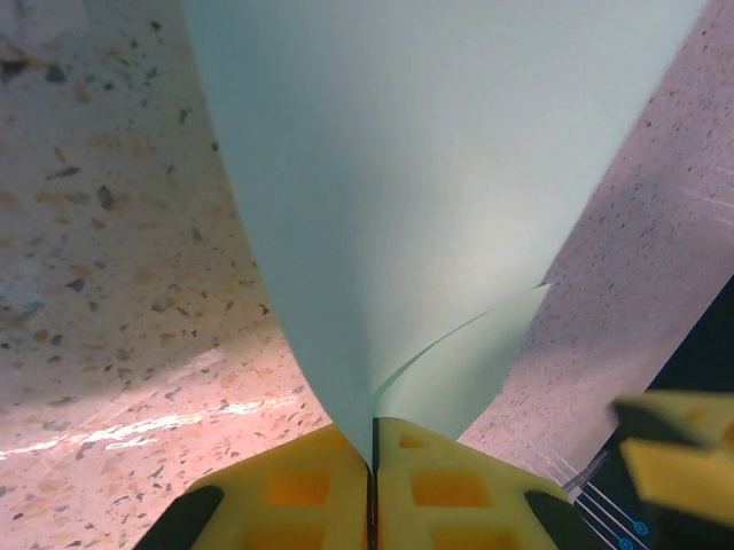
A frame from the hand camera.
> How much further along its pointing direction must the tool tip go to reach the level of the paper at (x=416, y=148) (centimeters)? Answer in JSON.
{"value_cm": 2.7}
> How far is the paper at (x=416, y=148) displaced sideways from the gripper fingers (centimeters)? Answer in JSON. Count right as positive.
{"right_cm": 0.9}
